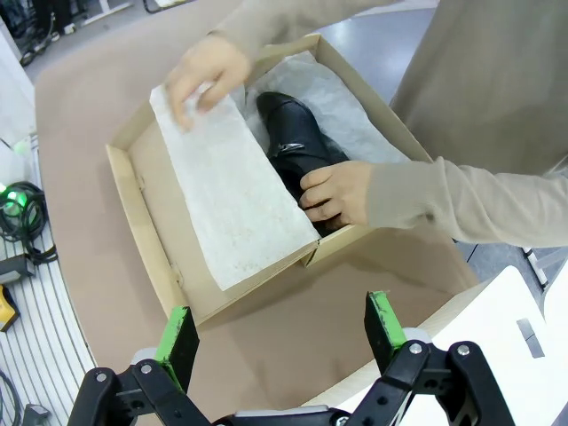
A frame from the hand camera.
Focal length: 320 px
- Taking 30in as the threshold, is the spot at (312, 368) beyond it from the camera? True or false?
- false
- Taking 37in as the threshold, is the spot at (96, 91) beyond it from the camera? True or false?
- false
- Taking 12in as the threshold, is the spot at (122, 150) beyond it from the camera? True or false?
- true
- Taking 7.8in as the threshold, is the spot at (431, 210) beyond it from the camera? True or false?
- true
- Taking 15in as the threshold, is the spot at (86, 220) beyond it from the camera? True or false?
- true
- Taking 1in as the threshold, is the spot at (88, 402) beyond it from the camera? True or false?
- true
